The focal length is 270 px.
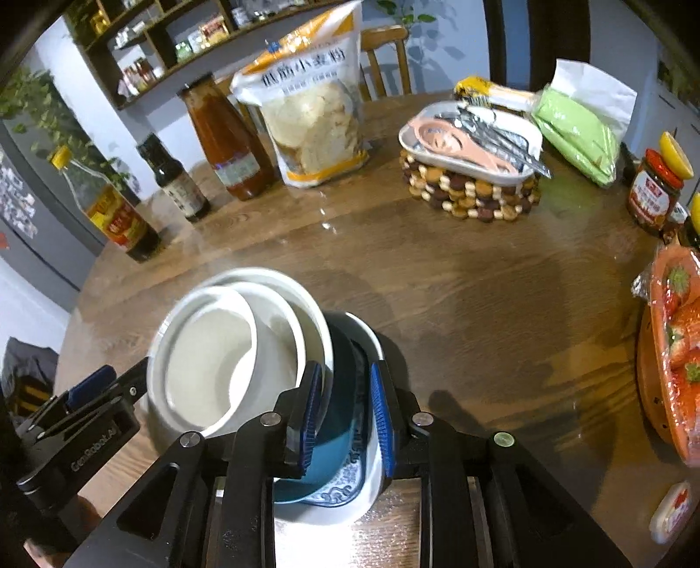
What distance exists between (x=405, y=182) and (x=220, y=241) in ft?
0.77

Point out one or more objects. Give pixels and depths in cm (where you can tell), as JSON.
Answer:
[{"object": "blue bowl", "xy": [337, 415], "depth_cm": 14.1}, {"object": "red-lidded jar", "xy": [654, 188]}, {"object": "beaded trivet", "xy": [471, 196], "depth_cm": 22.1}]

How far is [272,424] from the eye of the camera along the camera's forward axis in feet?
0.24

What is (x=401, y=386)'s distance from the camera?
176 millimetres

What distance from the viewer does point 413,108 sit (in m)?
0.38

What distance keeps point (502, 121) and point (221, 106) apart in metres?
0.33

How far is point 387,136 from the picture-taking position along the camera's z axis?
0.34 m

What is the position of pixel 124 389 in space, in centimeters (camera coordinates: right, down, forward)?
(-13.4, 5.5, 11.4)

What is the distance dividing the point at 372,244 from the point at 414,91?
1.26 meters

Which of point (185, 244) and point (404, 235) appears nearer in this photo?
point (404, 235)

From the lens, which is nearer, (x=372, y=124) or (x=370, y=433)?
(x=370, y=433)

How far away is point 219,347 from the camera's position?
0.533 feet

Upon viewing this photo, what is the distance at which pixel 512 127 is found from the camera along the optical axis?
0.22 metres

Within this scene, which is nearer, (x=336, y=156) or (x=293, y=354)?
(x=293, y=354)

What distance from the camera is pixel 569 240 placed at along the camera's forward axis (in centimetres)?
19.3

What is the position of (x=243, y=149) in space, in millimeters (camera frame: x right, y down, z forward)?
(-126, -181, 272)

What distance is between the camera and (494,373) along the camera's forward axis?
16.3 cm

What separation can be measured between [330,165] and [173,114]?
4.240ft
